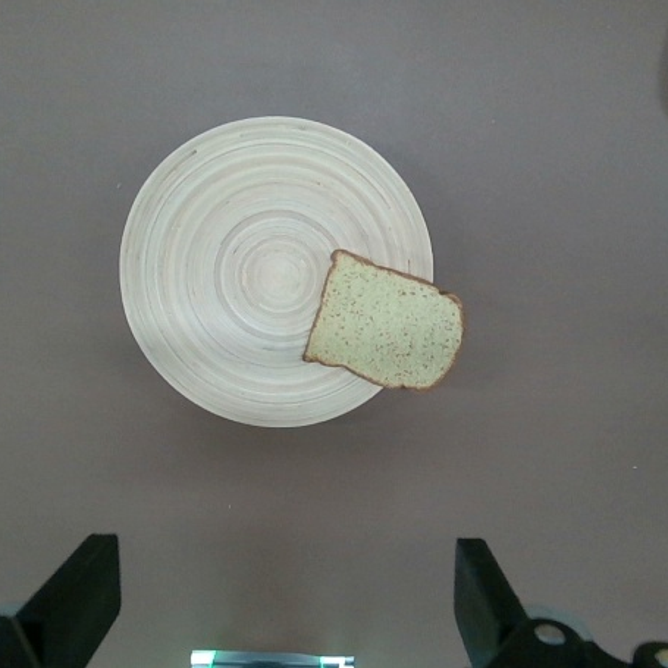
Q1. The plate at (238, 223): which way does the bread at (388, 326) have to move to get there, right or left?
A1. left

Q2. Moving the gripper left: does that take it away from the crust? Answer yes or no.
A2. yes

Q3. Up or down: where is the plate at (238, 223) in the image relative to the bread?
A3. up

